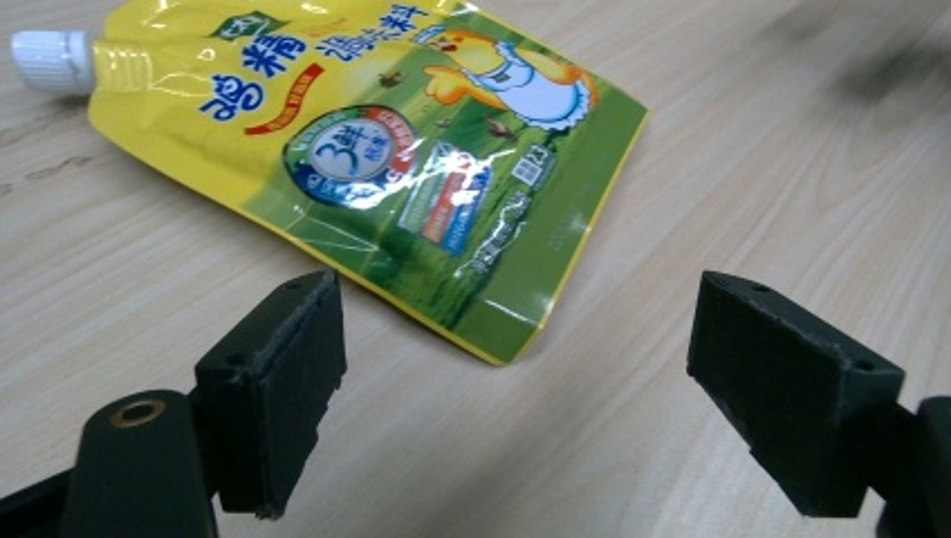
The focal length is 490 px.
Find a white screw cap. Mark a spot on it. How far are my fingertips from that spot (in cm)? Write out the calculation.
Where the fingertips would meet: at (517, 301), depth: about 11.4 cm
White screw cap: at (48, 57), depth: about 16.3 cm
Forward = object depth - fingertip depth = 16.3 - 11.4 = 4.9 cm
Right of the fingertips: about -15.4 cm
Down from the fingertips: about -7.9 cm
Distance = sqrt(forward^2 + right^2 + down^2) = sqrt(4.9^2 + (-15.4)^2 + (-7.9)^2) = 18.0 cm
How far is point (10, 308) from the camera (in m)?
0.141
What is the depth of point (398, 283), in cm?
14.7
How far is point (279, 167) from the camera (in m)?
0.155
